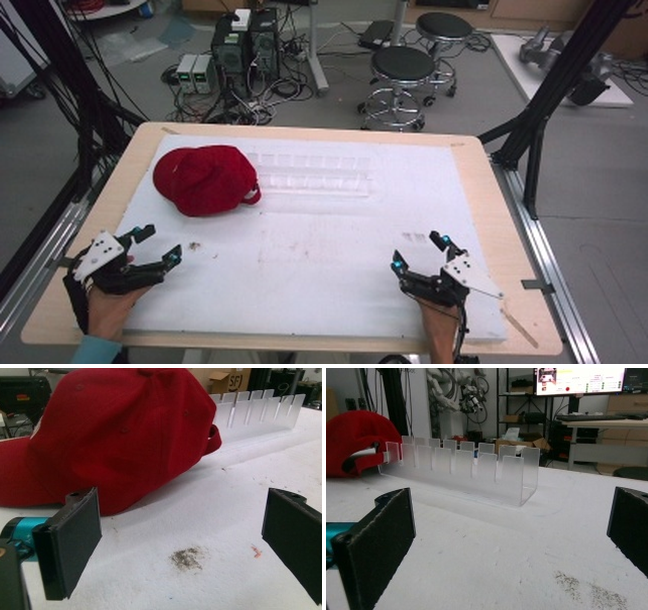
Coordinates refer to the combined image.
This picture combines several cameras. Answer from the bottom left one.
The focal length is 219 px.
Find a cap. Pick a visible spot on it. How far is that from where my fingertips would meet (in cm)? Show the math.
Where the fingertips would meet: at (178, 503), depth ≈ 11.4 cm
Cap: at (108, 434), depth ≈ 18.7 cm
Forward = object depth - fingertip depth = 18.7 - 11.4 = 7.3 cm
Right of the fingertips ≈ -5.4 cm
Down from the fingertips ≈ -5.5 cm
Straight-line distance = √(forward² + right² + down²) = √(7.3² + (-5.4)² + (-5.5)²) = 10.6 cm
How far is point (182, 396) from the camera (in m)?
0.201
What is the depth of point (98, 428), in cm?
18.2
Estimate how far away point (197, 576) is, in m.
0.152
